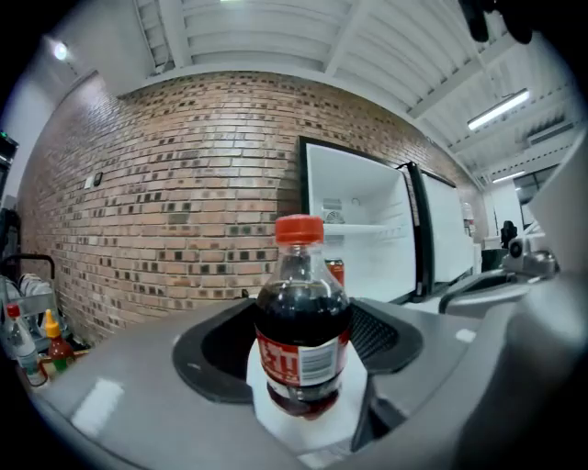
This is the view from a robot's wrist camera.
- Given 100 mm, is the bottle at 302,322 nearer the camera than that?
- Yes
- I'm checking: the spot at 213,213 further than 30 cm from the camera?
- Yes
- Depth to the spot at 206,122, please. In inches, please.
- Roughly 24.6 in from the viewpoint.
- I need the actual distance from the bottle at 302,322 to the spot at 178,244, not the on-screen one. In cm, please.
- Approximately 72.8 cm.
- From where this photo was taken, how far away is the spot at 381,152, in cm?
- 94.8 cm, roughly.
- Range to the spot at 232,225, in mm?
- Estimated at 615 mm.
